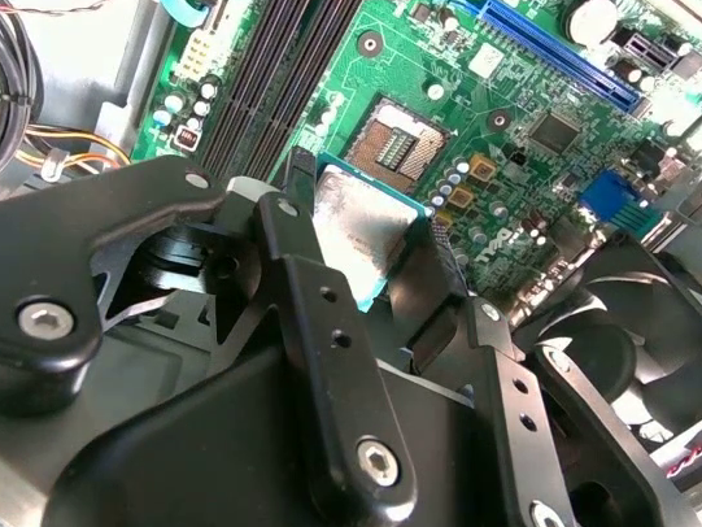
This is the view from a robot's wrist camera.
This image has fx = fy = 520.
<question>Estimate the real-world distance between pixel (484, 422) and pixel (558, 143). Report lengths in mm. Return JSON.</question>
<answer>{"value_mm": 213}</answer>
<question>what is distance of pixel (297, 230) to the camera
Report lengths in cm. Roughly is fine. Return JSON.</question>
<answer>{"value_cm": 11}</answer>
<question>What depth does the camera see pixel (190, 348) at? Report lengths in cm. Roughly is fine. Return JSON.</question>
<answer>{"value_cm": 36}</answer>
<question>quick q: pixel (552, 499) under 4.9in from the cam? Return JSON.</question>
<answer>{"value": true}</answer>
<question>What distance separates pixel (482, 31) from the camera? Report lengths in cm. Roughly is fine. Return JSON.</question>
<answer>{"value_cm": 23}</answer>
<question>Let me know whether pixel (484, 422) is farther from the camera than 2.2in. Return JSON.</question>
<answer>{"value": true}</answer>
